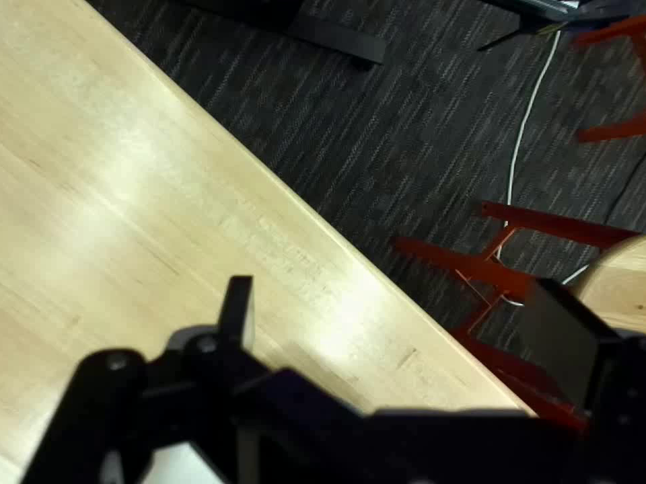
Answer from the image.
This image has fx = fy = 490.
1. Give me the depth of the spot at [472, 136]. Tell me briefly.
Roughly 153.1 centimetres from the viewpoint.
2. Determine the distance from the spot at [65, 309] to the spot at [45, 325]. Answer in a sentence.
My estimate is 1.7 centimetres.
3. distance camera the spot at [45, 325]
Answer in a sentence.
The depth is 32.3 centimetres.
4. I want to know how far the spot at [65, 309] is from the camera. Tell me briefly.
32.4 centimetres or so.
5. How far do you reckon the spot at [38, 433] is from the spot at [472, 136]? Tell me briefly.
Straight line: 143.9 centimetres.
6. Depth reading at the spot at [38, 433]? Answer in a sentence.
Its depth is about 33.0 centimetres.
